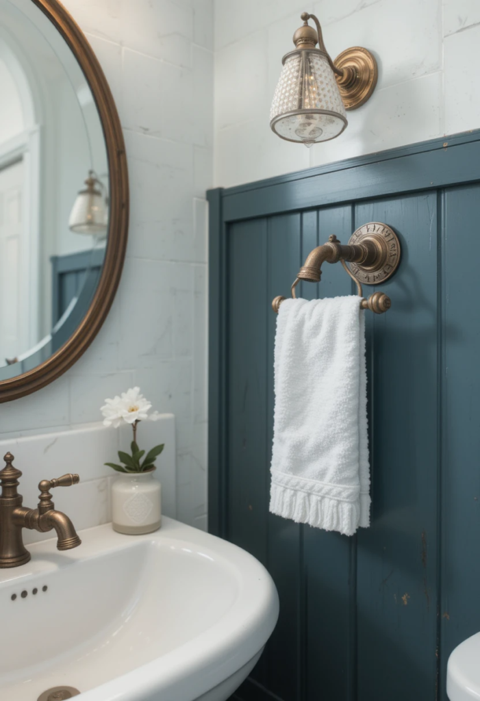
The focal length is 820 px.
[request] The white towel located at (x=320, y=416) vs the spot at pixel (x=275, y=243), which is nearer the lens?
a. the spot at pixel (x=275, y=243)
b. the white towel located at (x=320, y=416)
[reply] b
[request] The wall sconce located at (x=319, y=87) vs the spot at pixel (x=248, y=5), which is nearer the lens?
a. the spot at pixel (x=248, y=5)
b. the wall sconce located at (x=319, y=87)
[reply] b
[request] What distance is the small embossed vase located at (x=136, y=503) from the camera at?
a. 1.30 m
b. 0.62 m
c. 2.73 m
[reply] a
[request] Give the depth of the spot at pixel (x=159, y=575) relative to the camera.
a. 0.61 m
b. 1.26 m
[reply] b
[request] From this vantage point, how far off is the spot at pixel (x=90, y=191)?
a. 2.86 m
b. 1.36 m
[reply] b
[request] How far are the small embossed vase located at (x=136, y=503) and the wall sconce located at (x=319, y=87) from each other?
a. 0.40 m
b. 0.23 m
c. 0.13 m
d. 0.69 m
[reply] d
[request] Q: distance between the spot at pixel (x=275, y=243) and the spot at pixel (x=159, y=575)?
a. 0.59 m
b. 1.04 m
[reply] a
